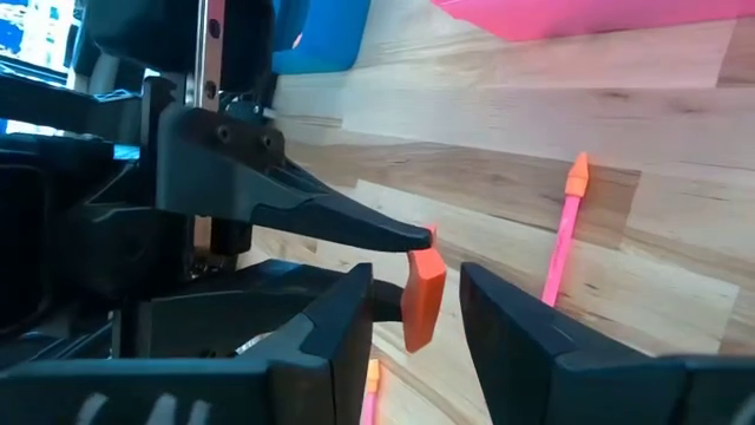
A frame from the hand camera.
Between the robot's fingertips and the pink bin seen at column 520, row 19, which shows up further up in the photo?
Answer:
The pink bin seen at column 520, row 19
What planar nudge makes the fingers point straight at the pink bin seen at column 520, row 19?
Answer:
Right: 0.071 metres and up: 0.085 metres
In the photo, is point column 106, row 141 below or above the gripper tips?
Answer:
Above
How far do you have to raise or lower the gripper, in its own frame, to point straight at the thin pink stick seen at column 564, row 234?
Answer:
Down: 0.033 metres
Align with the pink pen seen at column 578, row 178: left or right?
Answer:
Right
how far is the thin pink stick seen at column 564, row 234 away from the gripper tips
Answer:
0.146 metres
